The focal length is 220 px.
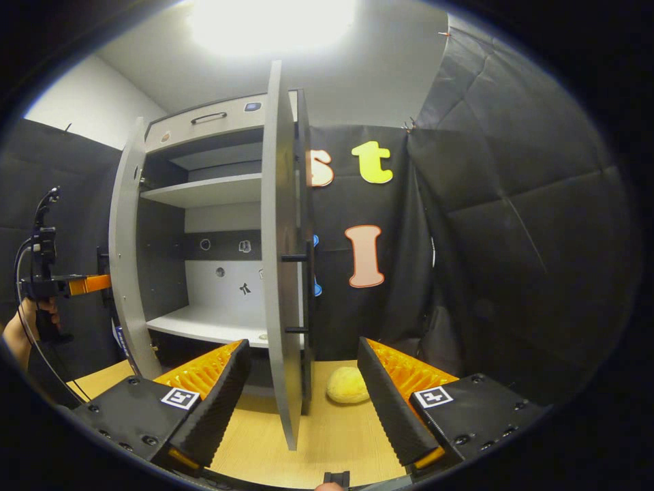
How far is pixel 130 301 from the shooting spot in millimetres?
366

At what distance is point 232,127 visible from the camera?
1.415ft

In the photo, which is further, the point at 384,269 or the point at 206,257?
the point at 384,269

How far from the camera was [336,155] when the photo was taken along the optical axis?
1063mm

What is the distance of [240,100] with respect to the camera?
0.433 meters

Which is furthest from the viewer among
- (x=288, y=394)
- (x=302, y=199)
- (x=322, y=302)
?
(x=322, y=302)

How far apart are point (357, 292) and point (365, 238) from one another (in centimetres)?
29.7

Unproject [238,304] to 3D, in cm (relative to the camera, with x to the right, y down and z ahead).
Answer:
(-30.8, 23.7, 69.9)

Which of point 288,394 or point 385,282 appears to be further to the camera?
point 385,282

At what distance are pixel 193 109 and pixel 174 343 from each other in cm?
81.3

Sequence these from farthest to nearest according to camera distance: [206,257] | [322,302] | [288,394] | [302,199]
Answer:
[322,302]
[206,257]
[302,199]
[288,394]

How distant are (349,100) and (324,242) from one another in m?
1.076

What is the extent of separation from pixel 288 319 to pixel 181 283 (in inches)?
24.79

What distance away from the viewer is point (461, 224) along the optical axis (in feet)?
2.077

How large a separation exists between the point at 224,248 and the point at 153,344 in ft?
1.463

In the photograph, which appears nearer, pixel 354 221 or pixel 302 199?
pixel 302 199

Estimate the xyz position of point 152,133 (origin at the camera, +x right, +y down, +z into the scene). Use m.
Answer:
(-0.509, -0.396, 0.414)

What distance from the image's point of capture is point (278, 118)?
0.208m

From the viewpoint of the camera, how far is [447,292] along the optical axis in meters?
0.823

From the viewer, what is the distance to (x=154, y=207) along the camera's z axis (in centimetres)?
50.7

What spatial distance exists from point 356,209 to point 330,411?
0.966 m

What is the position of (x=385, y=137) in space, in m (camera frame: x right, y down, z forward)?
(0.346, -0.686, 1.063)

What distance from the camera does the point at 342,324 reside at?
100.4 cm
